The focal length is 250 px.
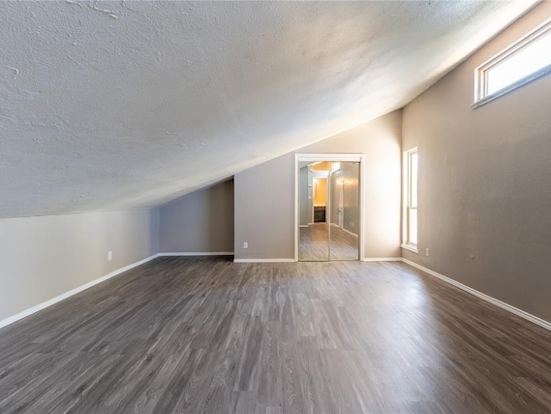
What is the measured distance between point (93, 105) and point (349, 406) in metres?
2.02

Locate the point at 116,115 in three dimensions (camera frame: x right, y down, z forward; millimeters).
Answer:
(-813, -468, 1297)

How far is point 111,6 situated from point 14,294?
121 inches

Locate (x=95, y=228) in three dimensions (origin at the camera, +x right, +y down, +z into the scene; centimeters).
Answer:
(-257, 30, 363)

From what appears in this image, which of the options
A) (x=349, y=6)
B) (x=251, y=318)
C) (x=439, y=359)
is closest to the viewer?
(x=349, y=6)

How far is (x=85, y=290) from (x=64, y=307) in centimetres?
60

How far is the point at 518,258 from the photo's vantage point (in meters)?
2.53

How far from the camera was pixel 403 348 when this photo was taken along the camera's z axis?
1947 mm

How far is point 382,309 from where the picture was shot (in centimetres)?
266

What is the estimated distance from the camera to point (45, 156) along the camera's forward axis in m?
1.46

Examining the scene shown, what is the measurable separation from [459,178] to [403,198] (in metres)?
1.46

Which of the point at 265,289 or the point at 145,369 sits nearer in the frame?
the point at 145,369

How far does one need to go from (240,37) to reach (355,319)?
248 centimetres

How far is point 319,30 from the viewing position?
124cm

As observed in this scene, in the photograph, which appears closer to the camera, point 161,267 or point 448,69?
point 448,69

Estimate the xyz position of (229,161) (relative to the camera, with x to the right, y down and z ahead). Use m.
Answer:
(-0.61, -0.60, 3.32)

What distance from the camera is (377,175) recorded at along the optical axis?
15.9 ft

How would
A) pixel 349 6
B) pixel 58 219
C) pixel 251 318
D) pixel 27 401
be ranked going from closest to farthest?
1. pixel 349 6
2. pixel 27 401
3. pixel 251 318
4. pixel 58 219

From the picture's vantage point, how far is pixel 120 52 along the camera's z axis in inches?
35.9

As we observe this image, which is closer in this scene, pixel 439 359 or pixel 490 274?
pixel 439 359

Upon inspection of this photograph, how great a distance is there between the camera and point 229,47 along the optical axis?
1.10 m

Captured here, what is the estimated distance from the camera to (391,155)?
4.86 metres

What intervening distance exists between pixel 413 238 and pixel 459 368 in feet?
10.8
